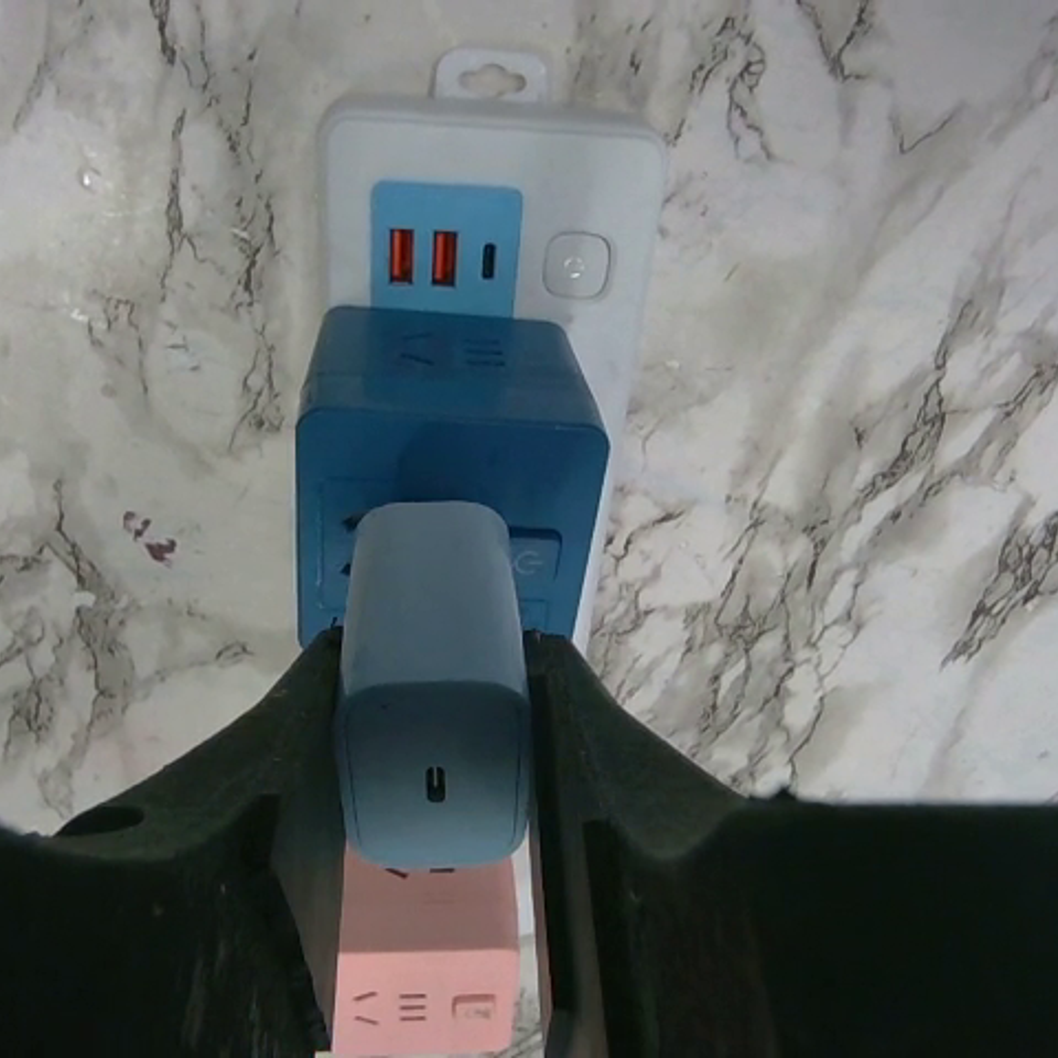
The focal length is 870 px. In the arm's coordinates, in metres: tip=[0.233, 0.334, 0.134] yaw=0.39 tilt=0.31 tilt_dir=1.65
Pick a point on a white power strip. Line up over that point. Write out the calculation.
White power strip: at (486, 166)
Where the gripper would land: (457, 648)
Gap right in the image ≈ 0.014 m
Gap up in the image ≈ 0.062 m
Image right, in the arm's axes = (cos(yaw), sin(yaw)) = (cos(0.39), sin(0.39)) = (0.925, 0.380)
Image up, in the arm's axes = (-sin(yaw), cos(yaw)) = (-0.380, 0.925)
Move = gap right * image right + gap up * image up = 0.014 * (0.925, 0.380) + 0.062 * (-0.380, 0.925) = (-0.011, 0.063) m
New position = tip + move = (0.233, 0.334) + (-0.011, 0.063) = (0.222, 0.397) m
Distance to move = sqrt((-0.011)^2 + 0.063^2) = 0.064 m
Lined up before moving (within 0.02 m)? 0.064 >= 0.02, so no
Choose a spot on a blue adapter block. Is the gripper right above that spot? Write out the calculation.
Blue adapter block: at (452, 406)
Where the gripper would land: (457, 648)
Gap right in the image ≈ 0.002 m
Gap up in the image ≈ 0.029 m
Image right, in the arm's axes = (cos(yaw), sin(yaw)) = (cos(0.39), sin(0.39)) = (0.925, 0.380)
Image up, in the arm's axes = (-sin(yaw), cos(yaw)) = (-0.380, 0.925)
Move = gap right * image right + gap up * image up = 0.002 * (0.925, 0.380) + 0.029 * (-0.380, 0.925) = (-0.009, 0.028) m
New position = tip + move = (0.233, 0.334) + (-0.009, 0.028) = (0.224, 0.362) m
Distance to move = sqrt((-0.009)^2 + 0.028^2) = 0.029 m
Lined up (within 0.02 m)? 0.029 >= 0.02, so no
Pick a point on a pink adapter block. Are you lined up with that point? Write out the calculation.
Pink adapter block: at (424, 970)
Where the gripper would land: (457, 648)
Gap right in the image ≈ -0.015 m
Gap up in the image ≈ -0.146 m
Image right, in the arm's axes = (cos(yaw), sin(yaw)) = (cos(0.39), sin(0.39)) = (0.925, 0.380)
Image up, in the arm's axes = (-sin(yaw), cos(yaw)) = (-0.380, 0.925)
Move = gap right * image right + gap up * image up = -0.015 * (0.925, 0.380) + (-0.146) * (-0.380, 0.925) = (0.042, -0.141) m
New position = tip + move = (0.233, 0.334) + (0.042, -0.141) = (0.275, 0.193) m
Distance to move = sqrt(0.042^2 + (-0.141)^2) = 0.147 m
Lined up (within 0.02 m)? 0.147 >= 0.02, so no
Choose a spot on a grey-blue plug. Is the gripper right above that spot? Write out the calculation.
Grey-blue plug: at (424, 583)
Where the gripper would land: (457, 648)
Gap right in the image ≈ -0.005 m
Gap up in the image ≈ 0.018 m
Image right, in the arm's axes = (cos(yaw), sin(yaw)) = (cos(0.39), sin(0.39)) = (0.925, 0.380)
Image up, in the arm's axes = (-sin(yaw), cos(yaw)) = (-0.380, 0.925)
Move = gap right * image right + gap up * image up = -0.005 * (0.925, 0.380) + 0.018 * (-0.380, 0.925) = (-0.011, 0.015) m
New position = tip + move = (0.233, 0.334) + (-0.011, 0.015) = (0.222, 0.349) m
Distance to move = sqrt((-0.011)^2 + 0.015^2) = 0.019 m
Lined up (within 0.02 m)? 0.019 < 0.02, so yes
